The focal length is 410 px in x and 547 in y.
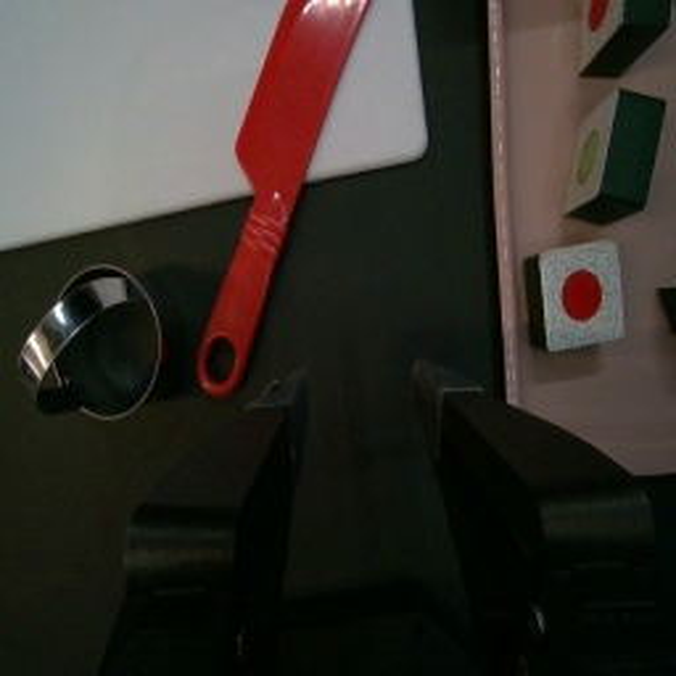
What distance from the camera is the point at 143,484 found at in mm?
228

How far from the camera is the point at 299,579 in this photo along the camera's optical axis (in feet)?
0.738

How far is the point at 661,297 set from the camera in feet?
0.687

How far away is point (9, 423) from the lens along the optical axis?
0.232 meters

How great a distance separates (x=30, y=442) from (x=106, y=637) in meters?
0.093

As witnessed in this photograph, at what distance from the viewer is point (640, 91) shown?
210 millimetres

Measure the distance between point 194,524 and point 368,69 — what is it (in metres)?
0.198

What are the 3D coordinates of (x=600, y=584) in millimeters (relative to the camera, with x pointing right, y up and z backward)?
(44, -31, -70)

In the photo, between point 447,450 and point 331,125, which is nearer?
point 447,450

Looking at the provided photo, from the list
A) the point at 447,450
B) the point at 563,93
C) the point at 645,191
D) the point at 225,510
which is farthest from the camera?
the point at 563,93

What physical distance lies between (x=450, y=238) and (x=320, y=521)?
0.133 meters

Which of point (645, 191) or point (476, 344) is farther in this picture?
point (476, 344)

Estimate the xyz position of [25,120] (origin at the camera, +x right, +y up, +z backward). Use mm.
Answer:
(-174, 90, -225)

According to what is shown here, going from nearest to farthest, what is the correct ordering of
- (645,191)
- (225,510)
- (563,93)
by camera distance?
1. (225,510)
2. (645,191)
3. (563,93)

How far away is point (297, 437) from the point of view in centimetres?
13.4

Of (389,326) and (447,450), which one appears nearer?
(447,450)

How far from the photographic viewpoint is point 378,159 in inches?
8.51

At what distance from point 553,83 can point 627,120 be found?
47 millimetres

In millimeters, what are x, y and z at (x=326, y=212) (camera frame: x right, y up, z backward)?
(-8, 51, -221)

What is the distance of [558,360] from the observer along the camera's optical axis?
0.215m

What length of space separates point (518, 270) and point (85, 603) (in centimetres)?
27.5

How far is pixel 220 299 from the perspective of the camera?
0.711 feet

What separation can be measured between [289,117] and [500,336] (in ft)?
0.461
